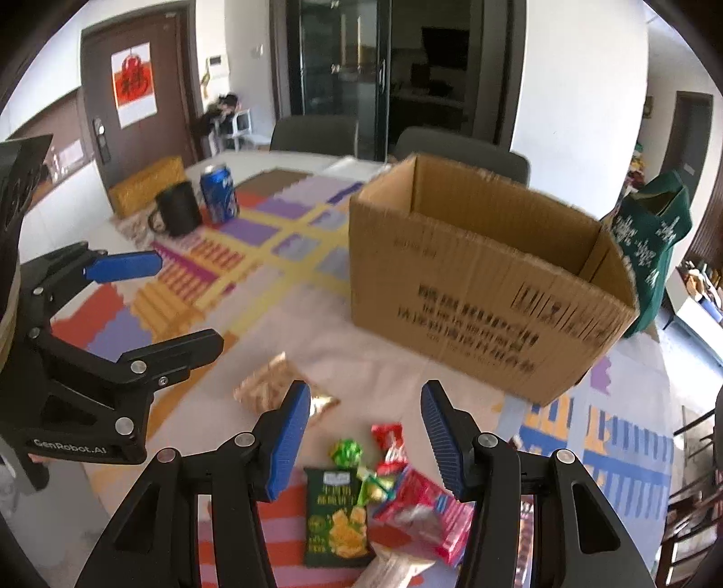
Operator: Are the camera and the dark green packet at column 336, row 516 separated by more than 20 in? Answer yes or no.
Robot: no
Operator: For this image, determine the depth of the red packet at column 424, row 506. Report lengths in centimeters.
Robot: 16.8 cm
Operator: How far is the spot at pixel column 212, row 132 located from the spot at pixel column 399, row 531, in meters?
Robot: 2.483 m
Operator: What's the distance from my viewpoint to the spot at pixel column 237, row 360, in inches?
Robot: 10.7 in
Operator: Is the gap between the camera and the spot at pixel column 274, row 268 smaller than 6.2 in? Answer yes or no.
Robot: no
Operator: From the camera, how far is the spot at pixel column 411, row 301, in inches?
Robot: 9.0 in
